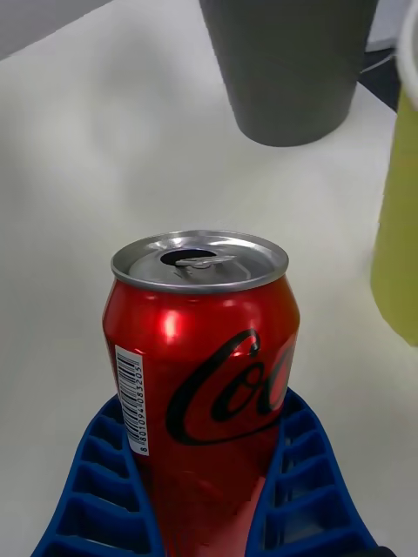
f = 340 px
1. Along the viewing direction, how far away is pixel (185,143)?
50.5 cm, roughly.
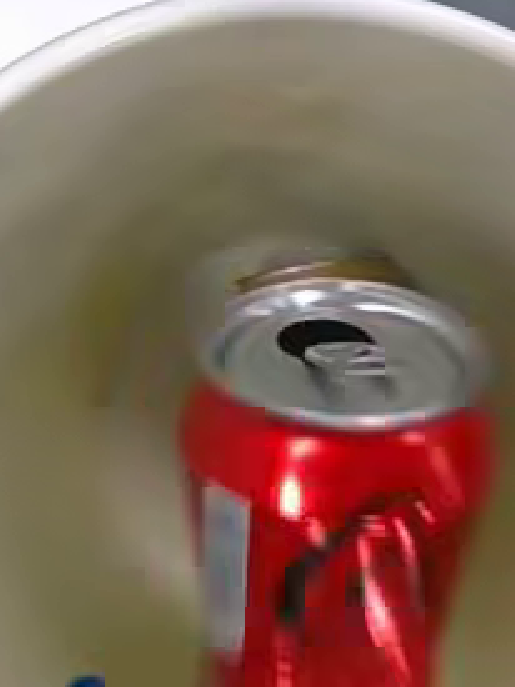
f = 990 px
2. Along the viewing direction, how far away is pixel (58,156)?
22.1 cm, roughly.
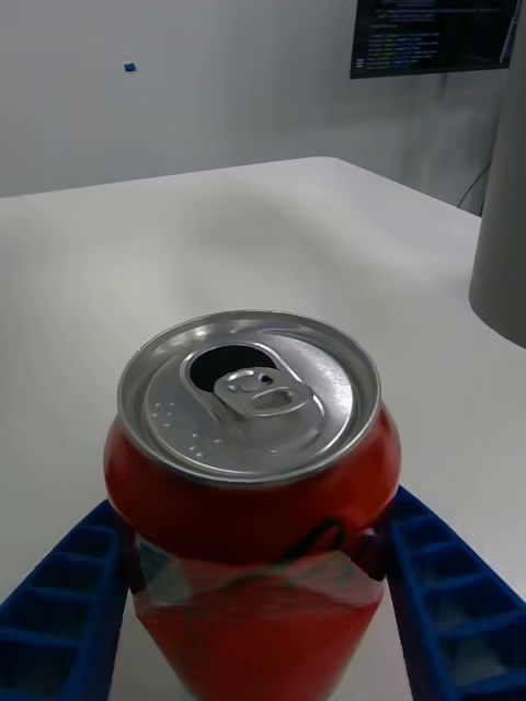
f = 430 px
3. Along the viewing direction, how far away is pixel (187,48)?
127.7 cm, roughly.
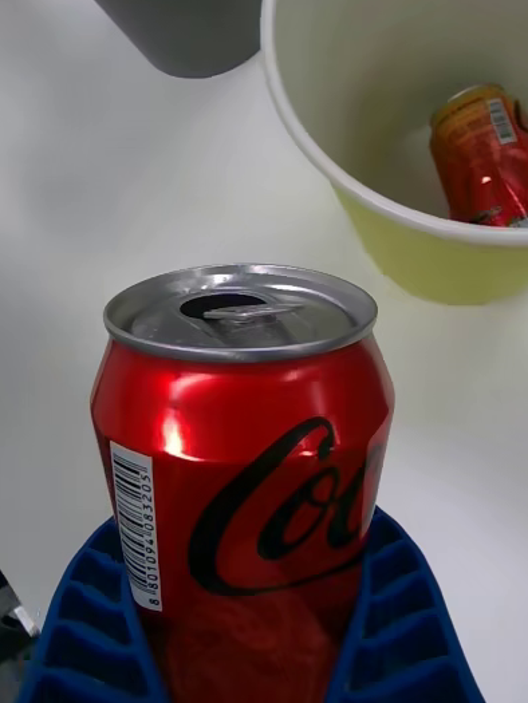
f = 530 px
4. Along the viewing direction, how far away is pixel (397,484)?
40.5 cm, roughly.
